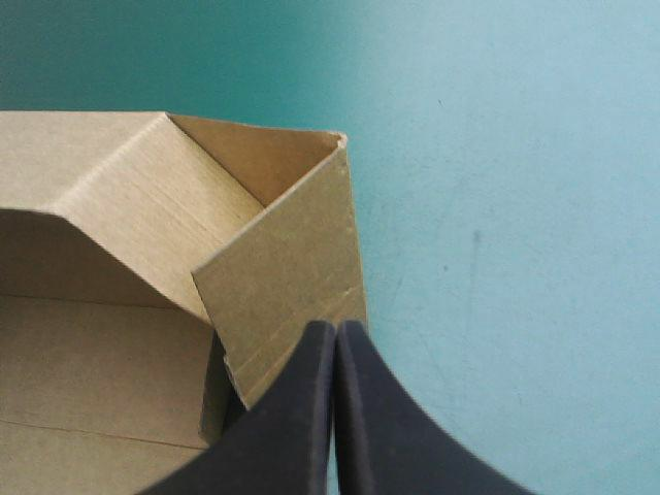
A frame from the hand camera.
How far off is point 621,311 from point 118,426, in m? 0.369m
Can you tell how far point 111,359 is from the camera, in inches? 15.8in
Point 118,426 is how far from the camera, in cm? 37.5cm
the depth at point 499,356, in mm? 359mm
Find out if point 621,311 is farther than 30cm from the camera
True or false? true
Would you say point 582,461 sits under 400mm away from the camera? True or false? true
